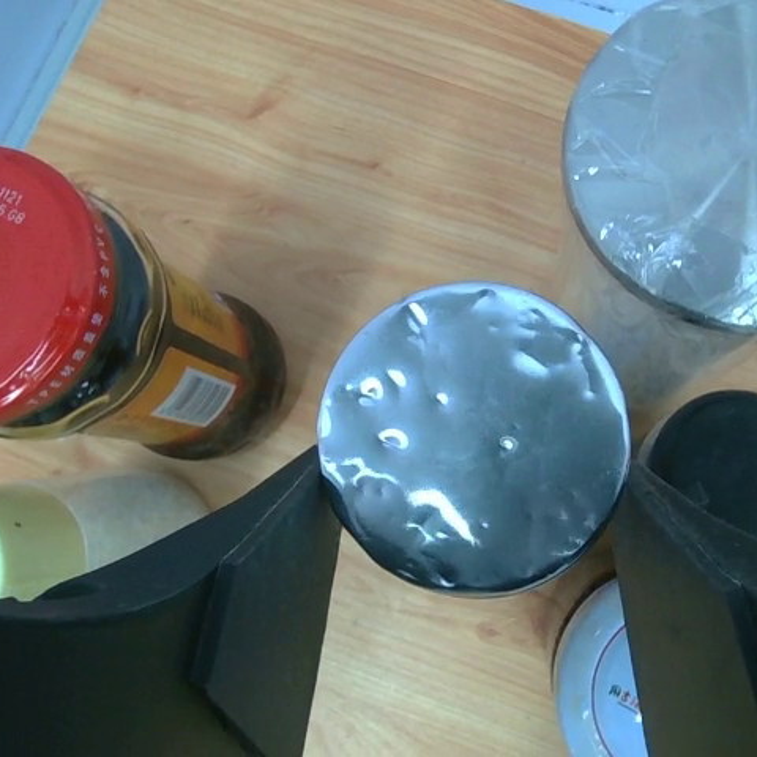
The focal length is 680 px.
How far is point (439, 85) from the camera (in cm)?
29.8
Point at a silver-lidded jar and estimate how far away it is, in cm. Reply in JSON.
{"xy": [473, 418], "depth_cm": 12.3}
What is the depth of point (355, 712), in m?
0.26
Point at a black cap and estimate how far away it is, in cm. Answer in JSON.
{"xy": [734, 453], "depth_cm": 16.3}
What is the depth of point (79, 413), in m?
0.17
